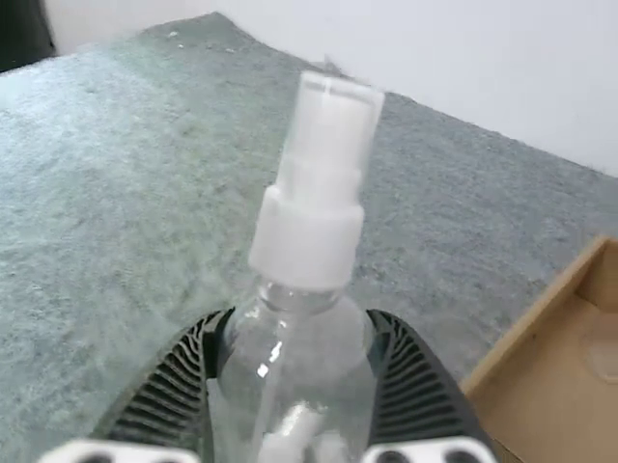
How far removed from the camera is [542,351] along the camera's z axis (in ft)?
0.830

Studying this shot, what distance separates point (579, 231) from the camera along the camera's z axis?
0.336 m

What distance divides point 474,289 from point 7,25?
3.669ft

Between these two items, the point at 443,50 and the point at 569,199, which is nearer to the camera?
the point at 569,199

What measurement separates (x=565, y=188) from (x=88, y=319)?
1.246ft

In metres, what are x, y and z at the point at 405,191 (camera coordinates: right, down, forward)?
(0.073, -0.034, 0.365)

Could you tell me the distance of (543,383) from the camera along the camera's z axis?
239 mm

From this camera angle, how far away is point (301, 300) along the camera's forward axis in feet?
0.323

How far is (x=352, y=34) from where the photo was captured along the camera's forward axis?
0.501 m

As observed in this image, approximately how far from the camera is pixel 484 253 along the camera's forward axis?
31.4 cm

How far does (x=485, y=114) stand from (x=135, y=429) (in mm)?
443

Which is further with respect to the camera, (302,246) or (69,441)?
(69,441)

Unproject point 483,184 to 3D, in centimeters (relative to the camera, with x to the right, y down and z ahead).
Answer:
(14.2, -4.1, 37.5)

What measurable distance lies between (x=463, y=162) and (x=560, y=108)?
97 mm

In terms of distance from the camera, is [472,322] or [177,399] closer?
[177,399]

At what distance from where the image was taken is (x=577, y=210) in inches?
13.93

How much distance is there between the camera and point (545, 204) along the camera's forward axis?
359 mm
